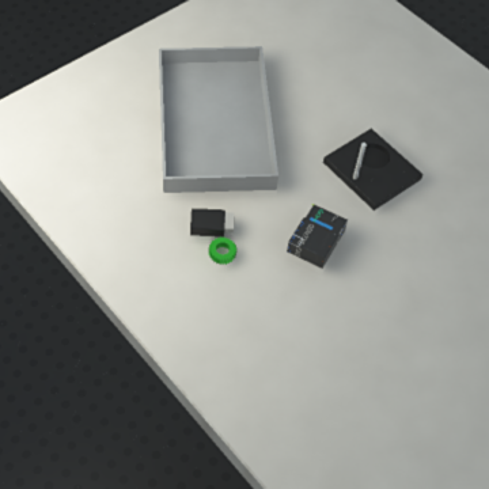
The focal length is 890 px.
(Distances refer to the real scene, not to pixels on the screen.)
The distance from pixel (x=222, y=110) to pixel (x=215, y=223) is 7 in.
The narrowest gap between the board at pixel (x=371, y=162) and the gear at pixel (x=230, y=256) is 6 in.
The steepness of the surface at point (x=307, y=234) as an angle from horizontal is 0 degrees.
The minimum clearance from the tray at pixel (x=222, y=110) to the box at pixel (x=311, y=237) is 2 in.
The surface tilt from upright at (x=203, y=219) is 90 degrees.
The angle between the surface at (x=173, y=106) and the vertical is 90 degrees.
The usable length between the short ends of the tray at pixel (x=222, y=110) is 7 in.
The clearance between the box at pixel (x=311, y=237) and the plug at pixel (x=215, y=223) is 2 in.
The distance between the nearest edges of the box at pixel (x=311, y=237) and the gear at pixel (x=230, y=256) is 2 in.
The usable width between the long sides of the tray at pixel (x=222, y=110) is 5 in.
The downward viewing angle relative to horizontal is 56 degrees.
